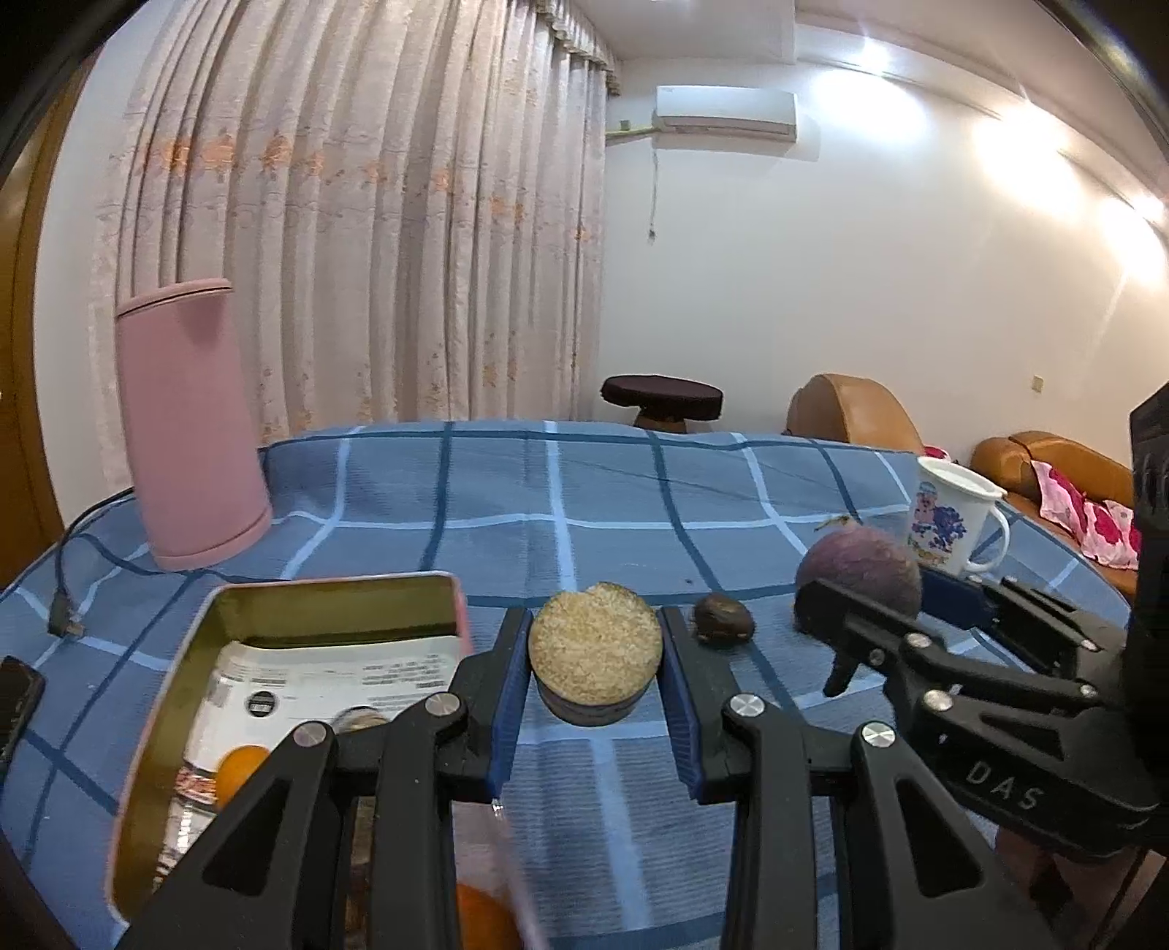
1. Taking x to grow rightward, would the offset dx = x_centre - x_object for the pink tin box @ (220, 622) be negative or positive?
[A] positive
[B] negative
A
2. Moving sideways at a steady speed, the pink tin box @ (220, 622) would exit the picture slowest by heading which way, right or left?
[A] left
[B] right
B
3. Which of the halved fruit @ (596, 651) or the small dark fruit @ (724, 620) could a straight wire from the camera reach using the shorter length?
[A] the small dark fruit
[B] the halved fruit
B
4. A gripper starting at the camera moves straight at a fixed speed. Which of the small dark fruit @ (724, 620) or the halved fruit @ (596, 651) takes less time to reach?
[A] the small dark fruit
[B] the halved fruit
B
